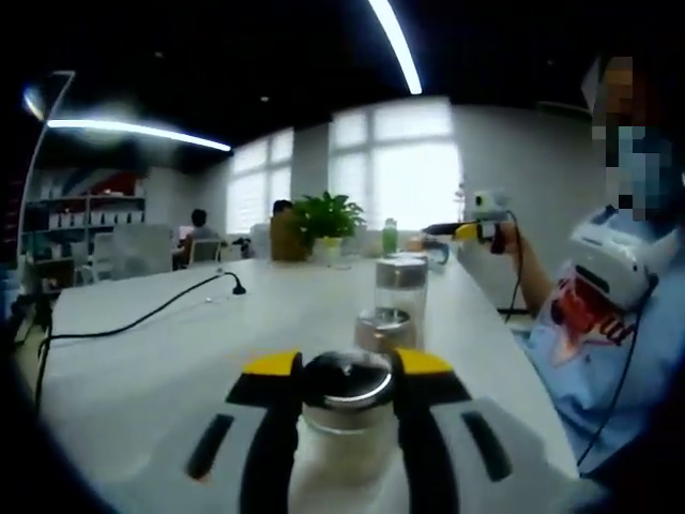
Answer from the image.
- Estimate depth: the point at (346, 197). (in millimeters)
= 1146
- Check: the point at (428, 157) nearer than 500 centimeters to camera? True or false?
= true
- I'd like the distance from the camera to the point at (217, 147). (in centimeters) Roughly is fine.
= 319
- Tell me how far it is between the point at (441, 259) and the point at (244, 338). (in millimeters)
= 990
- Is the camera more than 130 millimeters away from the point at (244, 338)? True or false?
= true
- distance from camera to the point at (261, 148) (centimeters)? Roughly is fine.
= 350
